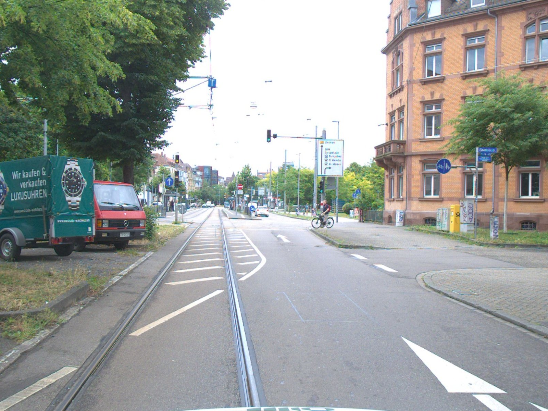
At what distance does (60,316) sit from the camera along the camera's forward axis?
6.75 m

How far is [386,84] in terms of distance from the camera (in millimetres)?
42213

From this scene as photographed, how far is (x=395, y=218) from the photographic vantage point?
3968 cm

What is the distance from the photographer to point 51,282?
8.89m

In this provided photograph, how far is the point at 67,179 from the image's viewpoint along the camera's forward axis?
12748mm

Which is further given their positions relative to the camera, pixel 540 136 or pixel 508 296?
pixel 540 136

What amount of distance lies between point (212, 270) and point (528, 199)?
2532 cm

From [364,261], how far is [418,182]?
22.5 meters

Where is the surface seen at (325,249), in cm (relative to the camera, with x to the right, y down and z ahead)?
(178, 143, 1897)

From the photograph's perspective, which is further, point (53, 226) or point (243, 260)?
point (243, 260)

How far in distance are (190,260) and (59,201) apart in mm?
3677

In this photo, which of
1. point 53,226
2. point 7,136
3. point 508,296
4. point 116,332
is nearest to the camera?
point 116,332

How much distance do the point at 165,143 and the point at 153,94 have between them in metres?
1.90

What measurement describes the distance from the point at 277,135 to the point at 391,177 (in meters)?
9.67

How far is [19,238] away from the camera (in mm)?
12579

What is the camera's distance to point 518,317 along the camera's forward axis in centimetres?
781

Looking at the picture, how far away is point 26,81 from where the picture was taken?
313 inches

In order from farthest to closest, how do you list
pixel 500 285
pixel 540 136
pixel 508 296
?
pixel 540 136 > pixel 500 285 > pixel 508 296

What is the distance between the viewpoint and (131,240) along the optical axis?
1580cm

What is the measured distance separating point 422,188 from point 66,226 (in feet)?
91.8

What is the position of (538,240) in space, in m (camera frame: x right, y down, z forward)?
(10.05, 1.27, 21.21)

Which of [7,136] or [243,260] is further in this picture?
[7,136]

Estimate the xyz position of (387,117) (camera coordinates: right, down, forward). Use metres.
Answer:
(8.58, -6.33, 42.16)
